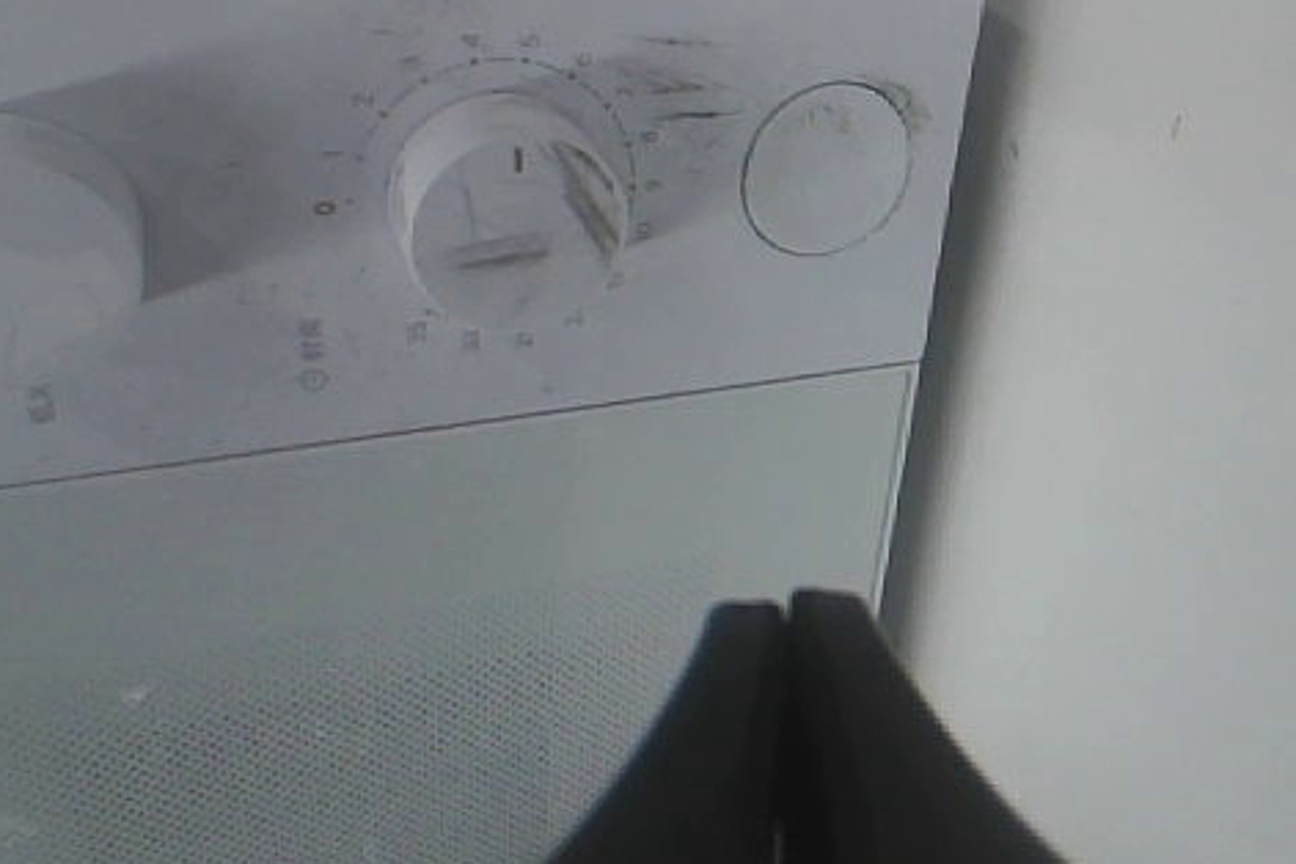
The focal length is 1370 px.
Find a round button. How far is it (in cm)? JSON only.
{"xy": [824, 166], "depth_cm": 25.8}
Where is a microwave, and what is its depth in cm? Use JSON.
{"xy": [452, 504], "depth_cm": 26.3}
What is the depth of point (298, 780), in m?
0.28
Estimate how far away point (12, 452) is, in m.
0.22
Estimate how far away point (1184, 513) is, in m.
0.25
